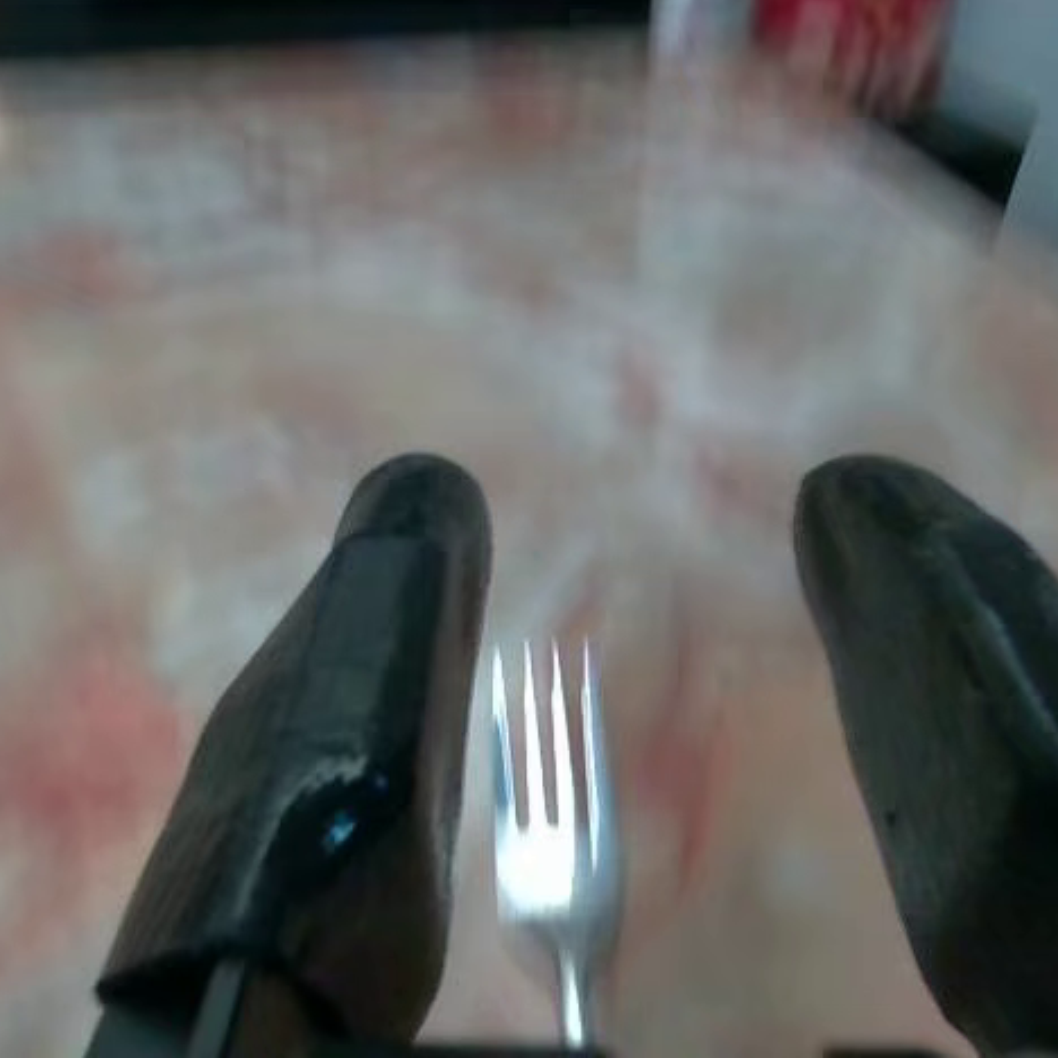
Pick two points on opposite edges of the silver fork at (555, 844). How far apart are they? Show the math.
True span ≈ 2.3 cm
Edges: (495, 847), (619, 841)
Span in the image = √((619 - 495)² + (847 - 841)²) = 124 px
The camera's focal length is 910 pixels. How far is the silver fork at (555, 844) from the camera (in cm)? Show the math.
Depth = focal length · true span / span in the image = 910 · 2.3 / 124 = 16.9 cm
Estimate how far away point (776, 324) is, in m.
0.333
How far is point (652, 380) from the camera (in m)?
0.302
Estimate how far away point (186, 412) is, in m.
0.291
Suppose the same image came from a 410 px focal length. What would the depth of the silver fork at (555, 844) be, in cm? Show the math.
Depth = focal length · true span / span in the image = 410 · 2.3 / 124 = 7.6 cm
